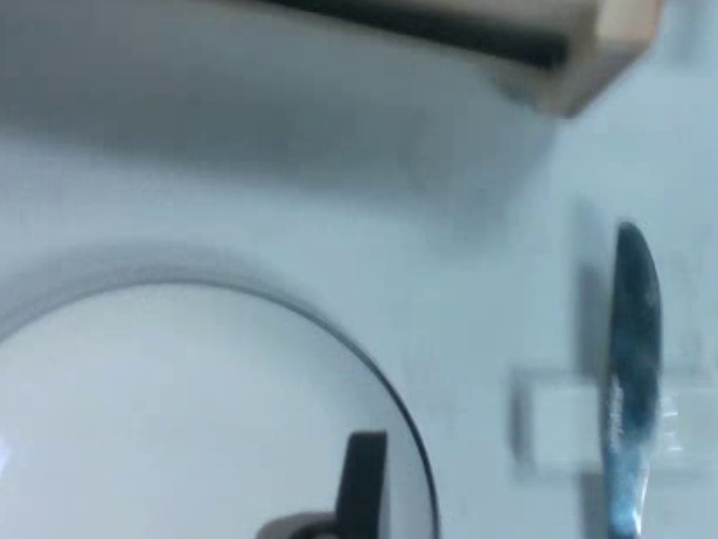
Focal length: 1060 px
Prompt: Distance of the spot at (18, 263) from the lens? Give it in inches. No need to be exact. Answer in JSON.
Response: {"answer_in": 15}

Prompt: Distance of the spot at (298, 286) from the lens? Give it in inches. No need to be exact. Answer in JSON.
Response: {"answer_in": 15}

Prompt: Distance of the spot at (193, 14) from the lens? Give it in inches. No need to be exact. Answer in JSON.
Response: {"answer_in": 15}

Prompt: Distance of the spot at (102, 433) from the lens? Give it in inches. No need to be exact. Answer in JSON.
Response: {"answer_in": 15}

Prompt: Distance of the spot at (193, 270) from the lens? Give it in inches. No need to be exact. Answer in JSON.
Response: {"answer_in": 15}

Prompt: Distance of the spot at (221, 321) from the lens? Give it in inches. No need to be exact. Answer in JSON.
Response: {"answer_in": 15}

